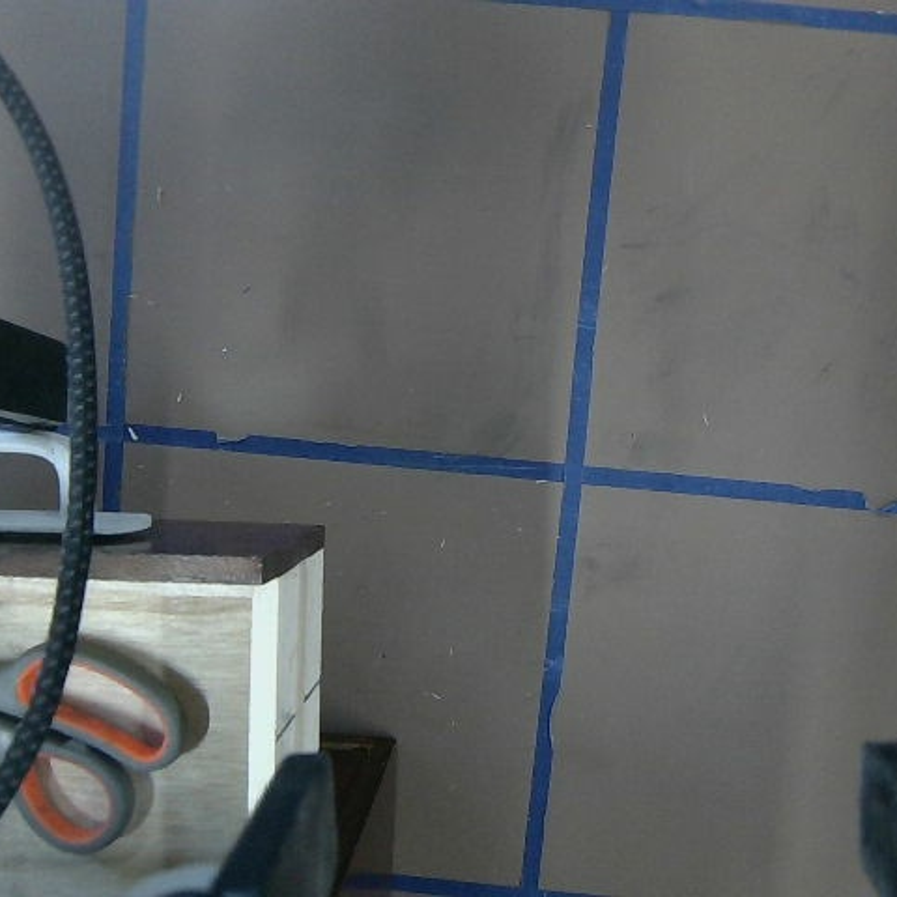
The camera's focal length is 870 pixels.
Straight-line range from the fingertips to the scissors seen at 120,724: 8.9 inches.
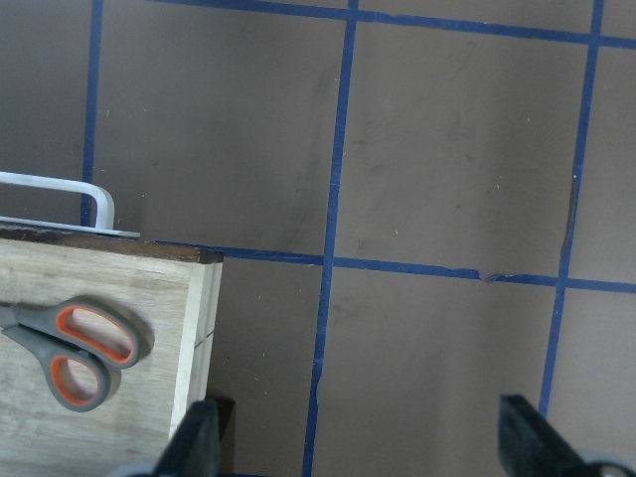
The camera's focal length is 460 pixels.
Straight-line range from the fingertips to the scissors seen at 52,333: 11.0 inches.
